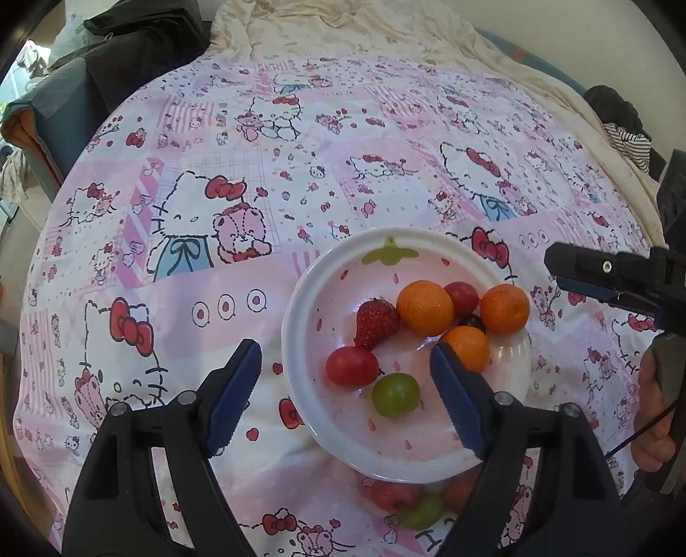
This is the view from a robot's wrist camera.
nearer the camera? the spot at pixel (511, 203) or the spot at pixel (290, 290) The spot at pixel (290, 290) is nearer.
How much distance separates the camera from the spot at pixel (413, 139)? Somewhere near 0.312 meters.
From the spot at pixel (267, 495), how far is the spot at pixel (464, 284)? Around 0.210 meters, point to point.
